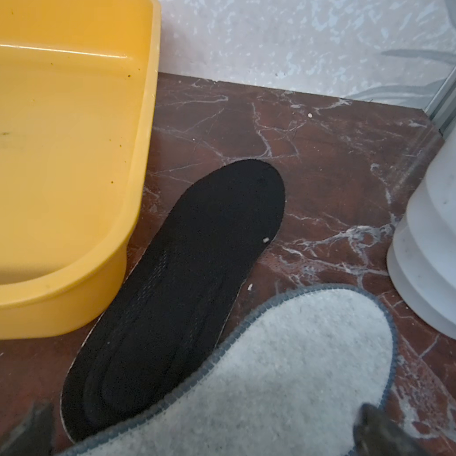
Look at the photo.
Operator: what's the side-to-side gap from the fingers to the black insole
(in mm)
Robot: left by 27 mm
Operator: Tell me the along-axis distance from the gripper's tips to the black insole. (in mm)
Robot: roughly 65 mm
